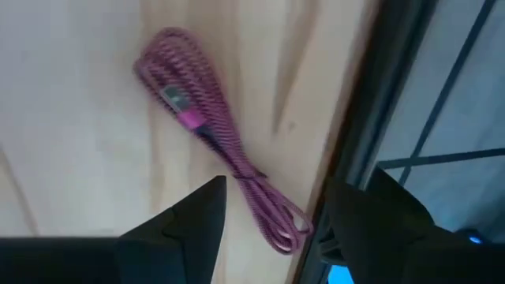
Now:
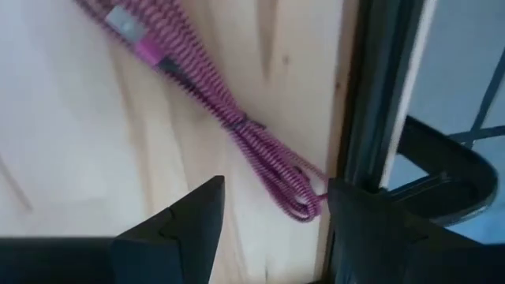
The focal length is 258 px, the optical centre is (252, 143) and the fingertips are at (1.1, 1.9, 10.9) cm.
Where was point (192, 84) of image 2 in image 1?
[216, 141]
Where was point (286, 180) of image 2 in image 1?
[275, 217]
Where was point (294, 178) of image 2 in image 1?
[282, 216]
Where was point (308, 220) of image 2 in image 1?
[290, 253]
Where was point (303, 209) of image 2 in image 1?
[286, 242]
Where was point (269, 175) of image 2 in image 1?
[262, 213]
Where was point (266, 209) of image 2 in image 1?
[254, 243]
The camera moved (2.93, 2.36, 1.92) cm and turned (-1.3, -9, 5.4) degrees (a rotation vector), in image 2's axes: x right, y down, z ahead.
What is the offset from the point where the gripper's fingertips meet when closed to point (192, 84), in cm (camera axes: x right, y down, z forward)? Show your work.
In image 1: (216, 141)
Lens distortion: small
Without the rotation = (216, 141) rotated by (1.3, 9, -5.4) degrees = (256, 137)
Parallax in x = 256 - 192 = 64 px
Pixels from centre = 256 - 252 = 4 px
Depth = (focal length * move right - pixels from centre * move ahead) / parallax = (258 * 2.93 - 4 * 1.92) / 64 = (755.94 - 7.68) / 64 = 748.26 / 64 = 11.7 cm
Right of the camera = (x - centre x) * depth / focal length = (192 - 252) * 11.7 / 258 = -2.7 cm
Down from the camera = (y - centre y) * depth / focal length = (84 - 143) * 11.7 / 258 = -2.7 cm
From the fingertips = (right, down, depth) - fingertips = (-2.7, -2.7, 11.7) - (1.1, 1.9, 10.9) = (-3.8, -4.6, 0.8) cm
Would closing now pinch that exact spot? no
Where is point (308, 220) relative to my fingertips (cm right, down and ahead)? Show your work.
In image 1: (290, 253)
Lens distortion: small
Without the rotation = (290, 253) rotated by (1.3, 9, -5.4) degrees = (343, 244)
Parallax in x = 343 - 308 = 35 px
Pixels from centre = 343 - 252 = 91 px
Depth = (focal length * move right - pixels from centre * move ahead) / parallax = (258 * 2.93 - 91 * 1.92) / 35 = (755.94 - 174.72) / 35 = 581.22 / 35 = 16.6 cm
Right of the camera = (x - centre x) * depth / focal length = (308 - 252) * 16.6 / 258 = 3.6 cm
Down from the camera = (y - centre y) * depth / focal length = (220 - 143) * 16.6 / 258 = 5.0 cm
From the fingertips = (right, down, depth) - fingertips = (3.6, 5.0, 16.6) - (1.1, 1.9, 10.9) = (2.5, 3.1, 5.7) cm
Would closing now pinch that exact spot? no
